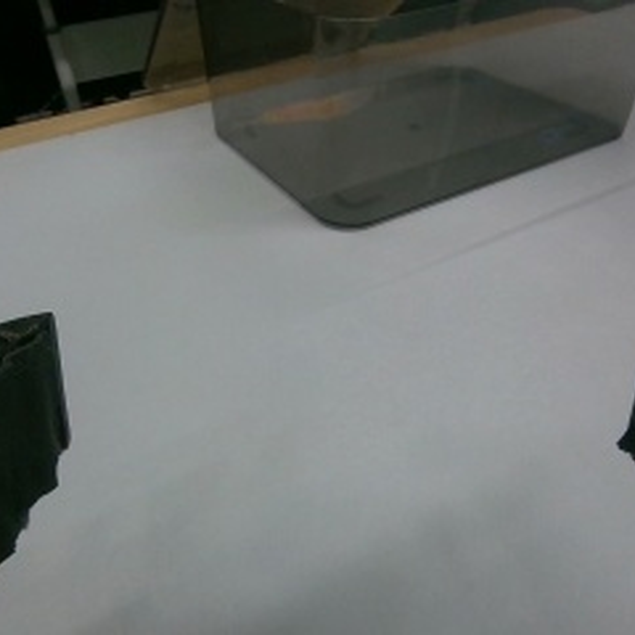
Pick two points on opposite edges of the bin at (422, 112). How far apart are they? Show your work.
Real span ~ 25.7 cm
Edge pixels: (212, 113), (631, 113)
Apparent span = 631 - 212 = 419 px
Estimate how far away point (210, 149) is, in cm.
36.9
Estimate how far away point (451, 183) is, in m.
0.306
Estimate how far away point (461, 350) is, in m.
0.225
